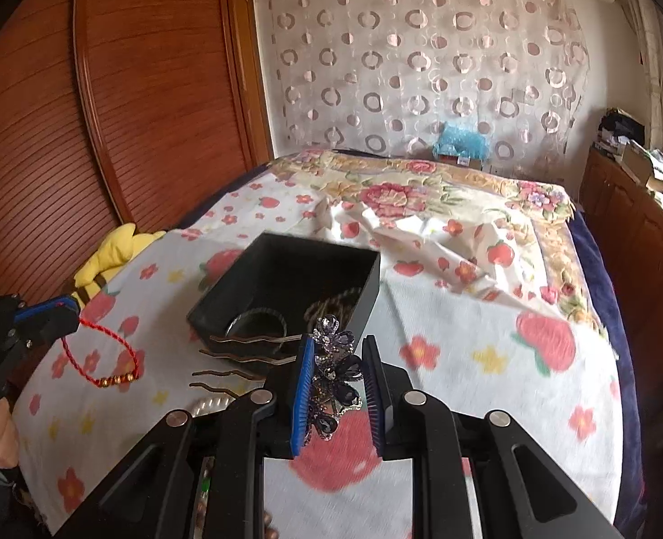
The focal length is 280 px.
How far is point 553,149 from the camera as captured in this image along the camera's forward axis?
1298mm

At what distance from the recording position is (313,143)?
2.08 metres

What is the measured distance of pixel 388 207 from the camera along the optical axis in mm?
964

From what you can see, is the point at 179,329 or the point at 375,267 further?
the point at 179,329

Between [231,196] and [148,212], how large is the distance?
0.32m

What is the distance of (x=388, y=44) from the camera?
53.92 inches

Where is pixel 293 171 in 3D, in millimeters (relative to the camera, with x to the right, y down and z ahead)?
(-170, -439, 1191)

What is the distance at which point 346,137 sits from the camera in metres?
1.96

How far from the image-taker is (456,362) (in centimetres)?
21.2

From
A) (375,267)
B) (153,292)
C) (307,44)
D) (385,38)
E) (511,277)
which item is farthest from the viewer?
(307,44)

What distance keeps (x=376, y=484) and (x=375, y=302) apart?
0.555 ft

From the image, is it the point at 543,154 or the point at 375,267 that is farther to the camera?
the point at 543,154

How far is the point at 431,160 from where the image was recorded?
1.82m

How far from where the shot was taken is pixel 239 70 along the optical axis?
100.2 centimetres

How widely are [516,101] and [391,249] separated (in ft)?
5.10

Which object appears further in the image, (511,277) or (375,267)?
(511,277)

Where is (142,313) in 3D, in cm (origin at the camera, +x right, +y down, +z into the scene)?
(-24.1, 5.4, 29.1)

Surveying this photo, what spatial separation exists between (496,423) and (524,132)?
2.02 meters

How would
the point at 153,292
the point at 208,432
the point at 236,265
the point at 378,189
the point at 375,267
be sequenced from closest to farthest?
the point at 208,432, the point at 375,267, the point at 236,265, the point at 153,292, the point at 378,189

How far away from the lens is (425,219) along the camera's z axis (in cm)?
85.2

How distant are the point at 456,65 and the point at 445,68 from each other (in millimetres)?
77

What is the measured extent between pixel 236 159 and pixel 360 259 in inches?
46.31

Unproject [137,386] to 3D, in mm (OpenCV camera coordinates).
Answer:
(-198, 117, 213)
